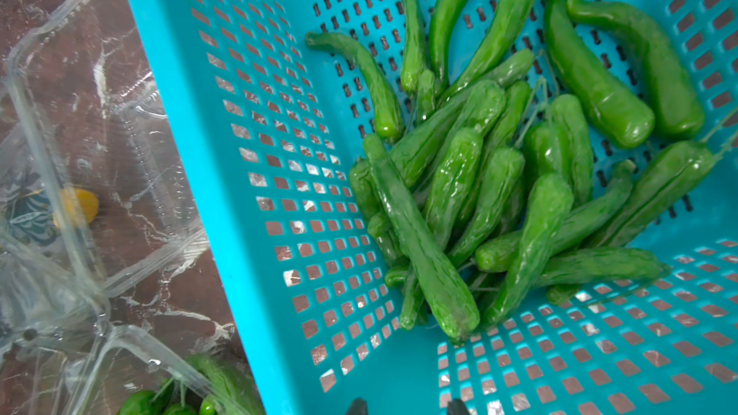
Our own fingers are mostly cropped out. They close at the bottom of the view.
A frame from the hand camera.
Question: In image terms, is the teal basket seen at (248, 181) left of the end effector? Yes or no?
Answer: yes

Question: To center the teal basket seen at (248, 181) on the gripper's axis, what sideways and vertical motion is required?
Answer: 0.067 m left; 0.056 m up

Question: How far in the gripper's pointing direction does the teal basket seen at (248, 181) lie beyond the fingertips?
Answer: 0.057 m

